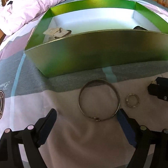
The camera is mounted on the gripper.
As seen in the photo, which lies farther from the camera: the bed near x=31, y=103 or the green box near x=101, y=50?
The bed.
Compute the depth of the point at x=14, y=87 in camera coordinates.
Approximately 0.160 m.
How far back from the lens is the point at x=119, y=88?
Approximately 0.128 m.
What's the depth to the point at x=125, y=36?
Approximately 0.091 m.
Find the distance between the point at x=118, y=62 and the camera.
Approximately 0.138 m.
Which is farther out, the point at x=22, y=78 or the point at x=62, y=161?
The point at x=22, y=78.
